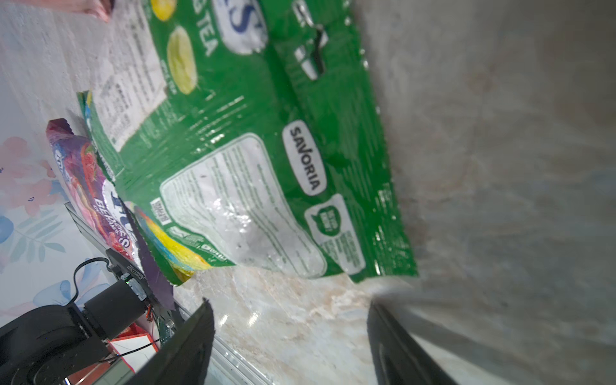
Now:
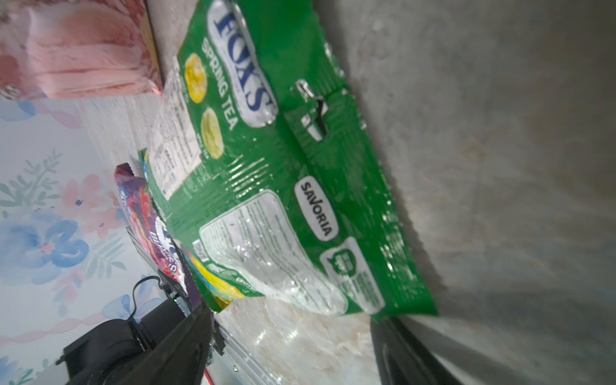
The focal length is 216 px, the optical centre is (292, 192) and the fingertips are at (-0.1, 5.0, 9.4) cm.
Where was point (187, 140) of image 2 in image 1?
[147, 69]
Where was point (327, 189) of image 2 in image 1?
[317, 138]
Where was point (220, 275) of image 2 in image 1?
[183, 241]
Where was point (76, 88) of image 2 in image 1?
out of view
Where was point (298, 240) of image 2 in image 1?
[283, 193]
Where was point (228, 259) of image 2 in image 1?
[195, 220]
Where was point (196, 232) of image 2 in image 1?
[156, 189]
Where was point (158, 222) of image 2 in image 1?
[106, 186]
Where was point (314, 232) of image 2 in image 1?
[301, 185]
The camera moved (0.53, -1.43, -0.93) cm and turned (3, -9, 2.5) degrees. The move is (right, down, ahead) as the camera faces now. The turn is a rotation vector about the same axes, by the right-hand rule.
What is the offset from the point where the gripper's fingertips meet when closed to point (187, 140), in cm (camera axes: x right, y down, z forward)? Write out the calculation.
Match in image 1: (147, 69)
Lens distortion: small
Without the rotation = (147, 69) rotated by (-3, 9, -2.5) degrees = (190, 98)
Parallax in y = 98 - 140 = -42 px
Pixels from centre = 98 - 192 = -94 px
Depth = (focal length × move down - pixels from centre × move ahead) / parallax = (216 × (-1.43) - (-94) × (-0.93)) / (-42) = (-308.88 - 87.42) / (-42) = -396.3 / (-42) = 9.4 cm
Right of the camera ≈ -4.6 cm
Down from the camera ≈ -2.1 cm
From the fingertips = (right, down, depth) - fingertips = (-4.6, -2.1, 9.4) - (-0.1, 5.0, 9.4) = (-4.5, -7.1, 0.0) cm
Between the fingers? no
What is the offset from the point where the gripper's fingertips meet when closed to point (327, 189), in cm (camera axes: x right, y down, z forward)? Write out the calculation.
Match in image 1: (317, 138)
Lens distortion: small
Without the rotation = (317, 138) rotated by (-3, 9, -2.5) degrees = (350, 147)
Parallax in y = 147 - 189 = -42 px
Pixels from centre = 147 - 192 = -45 px
Depth = (focal length × move down - pixels from centre × move ahead) / parallax = (216 × (-1.43) - (-45) × (-0.93)) / (-42) = (-308.88 - 41.85) / (-42) = -350.73 / (-42) = 8.4 cm
Right of the camera = (x - centre x) × depth / focal length = (327 - 292) × 8.4 / 216 = 1.4 cm
Down from the camera = (y - centre y) × depth / focal length = (189 - 192) × 8.4 / 216 = -0.1 cm
From the fingertips = (right, down, depth) - fingertips = (1.4, -0.1, 8.4) - (-0.1, 5.0, 9.4) = (1.5, -5.1, -1.0) cm
Between the fingers? no
